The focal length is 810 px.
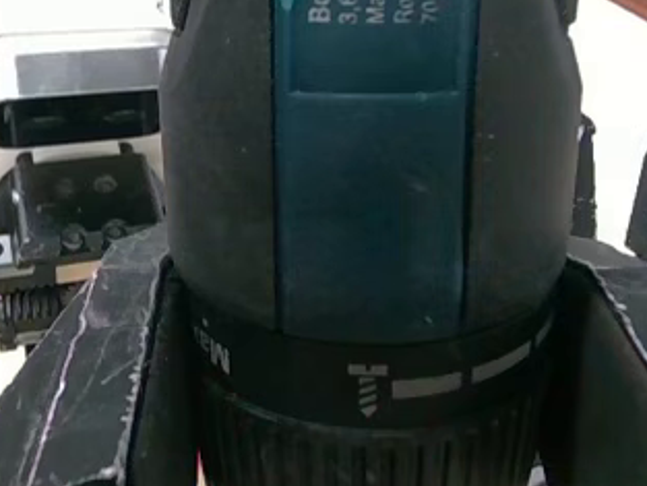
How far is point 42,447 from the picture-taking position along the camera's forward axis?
60 millimetres

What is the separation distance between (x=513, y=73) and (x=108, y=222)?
0.146 m

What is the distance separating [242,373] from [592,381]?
1.25 inches

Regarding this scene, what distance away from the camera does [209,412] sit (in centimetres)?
7.9

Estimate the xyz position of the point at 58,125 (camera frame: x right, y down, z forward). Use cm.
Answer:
(-6.2, -2.8, 18.8)

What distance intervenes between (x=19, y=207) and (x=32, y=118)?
22 mm

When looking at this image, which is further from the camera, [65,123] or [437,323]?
[65,123]

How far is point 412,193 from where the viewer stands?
63 mm

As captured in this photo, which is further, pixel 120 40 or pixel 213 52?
pixel 120 40

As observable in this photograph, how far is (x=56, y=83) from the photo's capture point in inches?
7.04

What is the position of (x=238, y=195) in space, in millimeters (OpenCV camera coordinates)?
(-7, -4, 66)

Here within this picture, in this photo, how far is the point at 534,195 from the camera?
0.220ft

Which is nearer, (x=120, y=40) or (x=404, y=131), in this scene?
(x=404, y=131)

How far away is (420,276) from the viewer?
0.216ft

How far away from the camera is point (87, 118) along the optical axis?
0.191 metres

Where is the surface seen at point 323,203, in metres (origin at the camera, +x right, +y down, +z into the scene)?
(0.000, -0.003, 0.064)

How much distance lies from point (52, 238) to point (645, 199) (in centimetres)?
13.4

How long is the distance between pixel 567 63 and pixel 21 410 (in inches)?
2.03

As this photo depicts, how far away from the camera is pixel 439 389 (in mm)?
71

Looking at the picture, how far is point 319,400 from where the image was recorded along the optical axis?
0.233 ft

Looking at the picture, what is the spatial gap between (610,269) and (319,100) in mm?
34
